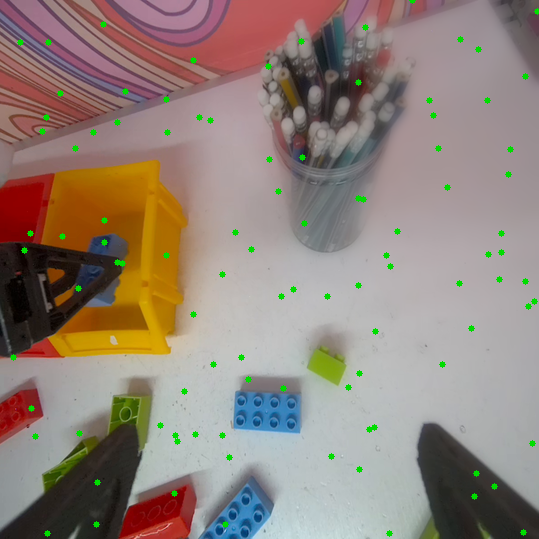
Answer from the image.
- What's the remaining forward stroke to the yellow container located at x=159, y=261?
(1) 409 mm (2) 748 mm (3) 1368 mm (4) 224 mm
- 4
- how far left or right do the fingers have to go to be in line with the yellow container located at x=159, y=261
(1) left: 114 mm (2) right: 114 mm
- 1
